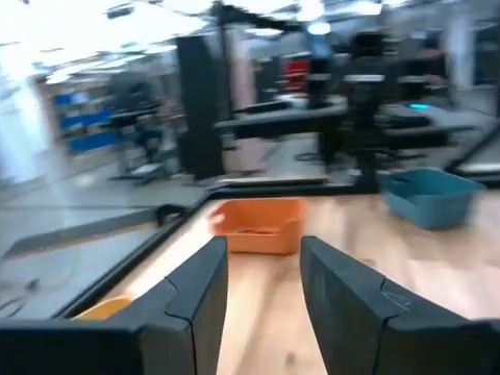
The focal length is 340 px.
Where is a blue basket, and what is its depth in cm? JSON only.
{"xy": [443, 206], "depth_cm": 50.4}
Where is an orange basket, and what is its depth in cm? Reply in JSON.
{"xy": [259, 223], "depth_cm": 61.1}
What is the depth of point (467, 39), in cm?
411.6
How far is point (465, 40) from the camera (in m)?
4.124
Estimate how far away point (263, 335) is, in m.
0.357
